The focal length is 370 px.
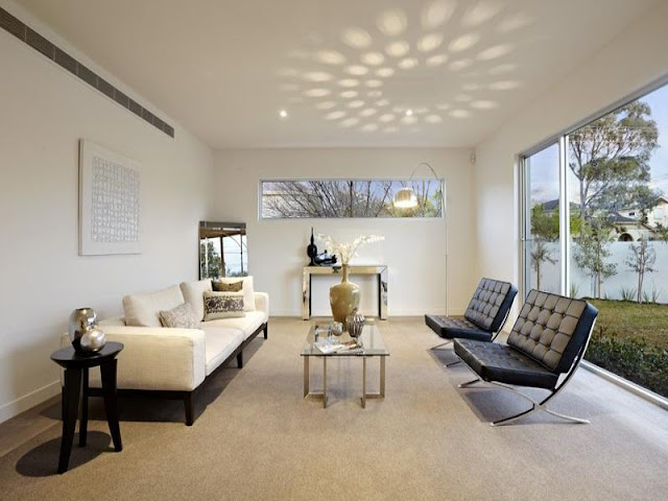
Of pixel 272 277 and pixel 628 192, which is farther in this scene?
pixel 272 277

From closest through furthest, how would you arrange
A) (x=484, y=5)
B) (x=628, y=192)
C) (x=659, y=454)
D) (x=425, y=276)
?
1. (x=659, y=454)
2. (x=484, y=5)
3. (x=628, y=192)
4. (x=425, y=276)

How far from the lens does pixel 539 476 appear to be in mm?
1954

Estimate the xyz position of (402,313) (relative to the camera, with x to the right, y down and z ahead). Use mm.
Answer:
(1208, 1116, 6457)

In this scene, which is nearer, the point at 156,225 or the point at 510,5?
the point at 510,5

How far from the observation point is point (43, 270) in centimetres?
289

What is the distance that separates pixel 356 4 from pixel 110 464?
3.37 m

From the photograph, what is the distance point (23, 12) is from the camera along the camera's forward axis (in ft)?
8.87

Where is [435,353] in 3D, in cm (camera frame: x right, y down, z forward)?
(117, 119, 421)

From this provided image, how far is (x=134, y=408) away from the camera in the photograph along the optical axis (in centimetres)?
276

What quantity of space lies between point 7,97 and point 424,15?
3092 millimetres

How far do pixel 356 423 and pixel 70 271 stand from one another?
2.72m

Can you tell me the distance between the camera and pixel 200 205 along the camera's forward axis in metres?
5.96

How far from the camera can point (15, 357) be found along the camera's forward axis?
8.71 ft

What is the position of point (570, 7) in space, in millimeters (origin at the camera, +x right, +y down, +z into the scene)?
(1749, -1795, 2703)

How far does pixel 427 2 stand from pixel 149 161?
11.5 feet

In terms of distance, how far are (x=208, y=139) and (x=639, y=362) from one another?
6131mm

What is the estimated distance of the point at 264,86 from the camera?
3951 mm

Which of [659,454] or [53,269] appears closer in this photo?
[659,454]

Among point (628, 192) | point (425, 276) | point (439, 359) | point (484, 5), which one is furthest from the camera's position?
point (425, 276)

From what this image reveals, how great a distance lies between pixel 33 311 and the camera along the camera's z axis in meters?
2.81

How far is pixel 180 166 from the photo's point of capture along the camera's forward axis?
17.3ft

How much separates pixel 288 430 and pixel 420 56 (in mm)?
3301
